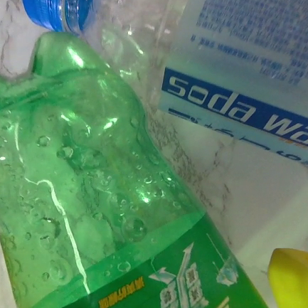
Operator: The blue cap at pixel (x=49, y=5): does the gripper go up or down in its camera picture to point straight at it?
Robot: Up, as the camera sees it.
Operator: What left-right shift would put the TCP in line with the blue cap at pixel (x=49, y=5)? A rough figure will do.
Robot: Around 33 mm left.
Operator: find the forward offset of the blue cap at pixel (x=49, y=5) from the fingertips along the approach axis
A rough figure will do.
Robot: Approx. 53 mm.
